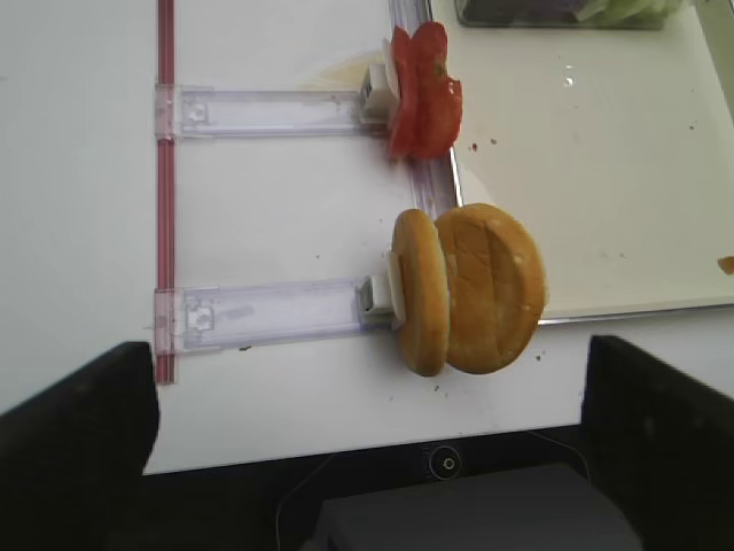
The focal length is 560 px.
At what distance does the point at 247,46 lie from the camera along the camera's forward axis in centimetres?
39.7

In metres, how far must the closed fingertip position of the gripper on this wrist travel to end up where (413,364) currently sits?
0.177

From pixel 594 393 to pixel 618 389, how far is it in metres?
0.010

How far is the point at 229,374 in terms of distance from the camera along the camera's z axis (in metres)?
0.331

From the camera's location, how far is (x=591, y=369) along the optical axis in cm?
11.6

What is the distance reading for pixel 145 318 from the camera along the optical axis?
0.332 metres

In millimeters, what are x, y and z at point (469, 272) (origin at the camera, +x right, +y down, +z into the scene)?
(55, 13, 307)

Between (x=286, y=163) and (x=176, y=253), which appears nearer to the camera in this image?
(x=176, y=253)

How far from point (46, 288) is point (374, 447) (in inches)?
8.36

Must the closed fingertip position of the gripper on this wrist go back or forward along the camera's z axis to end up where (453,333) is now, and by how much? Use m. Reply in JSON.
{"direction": "forward", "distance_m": 0.192}

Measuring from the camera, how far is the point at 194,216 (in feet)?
1.164

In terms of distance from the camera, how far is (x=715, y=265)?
40.2 centimetres

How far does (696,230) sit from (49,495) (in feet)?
1.424

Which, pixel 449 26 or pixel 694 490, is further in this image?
pixel 449 26

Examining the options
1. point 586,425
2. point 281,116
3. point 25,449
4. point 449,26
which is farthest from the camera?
point 449,26

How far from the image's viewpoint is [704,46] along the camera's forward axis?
45.9 centimetres

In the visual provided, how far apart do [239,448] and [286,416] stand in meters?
0.031

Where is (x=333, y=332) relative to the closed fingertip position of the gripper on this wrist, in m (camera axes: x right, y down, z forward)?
(-0.023, 0.024, 0.226)

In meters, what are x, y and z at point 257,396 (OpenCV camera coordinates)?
(-0.065, 0.086, 0.330)

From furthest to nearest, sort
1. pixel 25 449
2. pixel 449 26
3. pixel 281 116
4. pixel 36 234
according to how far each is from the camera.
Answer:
1. pixel 449 26
2. pixel 281 116
3. pixel 36 234
4. pixel 25 449

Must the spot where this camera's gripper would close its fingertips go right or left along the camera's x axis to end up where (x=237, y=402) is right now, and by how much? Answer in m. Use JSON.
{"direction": "left", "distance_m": 0.077}

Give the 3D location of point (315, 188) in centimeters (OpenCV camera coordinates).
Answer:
(-3.5, -4.0, 37.3)

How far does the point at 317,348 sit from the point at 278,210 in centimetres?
9.2

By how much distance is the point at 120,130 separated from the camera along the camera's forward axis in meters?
0.364

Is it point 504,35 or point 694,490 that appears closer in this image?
point 694,490

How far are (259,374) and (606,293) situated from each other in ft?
0.773

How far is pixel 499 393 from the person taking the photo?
1.165 feet
